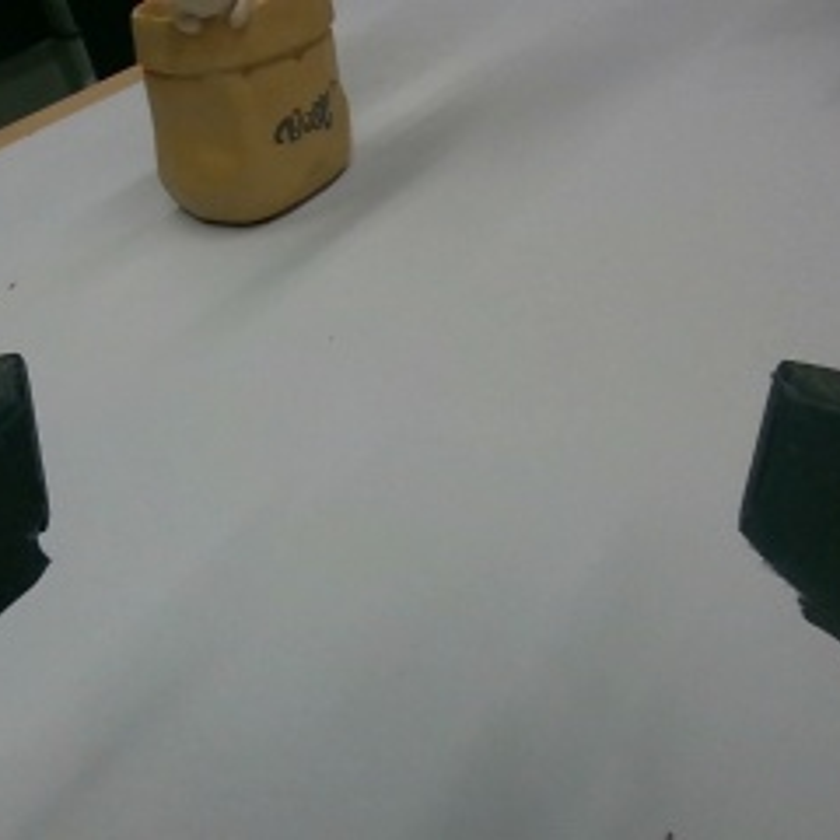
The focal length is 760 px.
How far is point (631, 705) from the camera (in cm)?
14.4
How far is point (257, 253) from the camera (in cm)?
29.4
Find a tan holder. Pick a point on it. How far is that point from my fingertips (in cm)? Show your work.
Where the fingertips would meet: at (407, 433), depth ≈ 11.2 cm
Tan holder: at (243, 110), depth ≈ 28.0 cm
Forward = object depth - fingertip depth = 28.0 - 11.2 = 16.8 cm
Right of the fingertips ≈ -4.5 cm
Down from the fingertips ≈ -11.7 cm
Total distance = sqrt(forward^2 + right^2 + down^2) = sqrt(16.8^2 + (-4.5)^2 + (-11.7)^2) = 21.0 cm
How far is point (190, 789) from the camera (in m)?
0.145
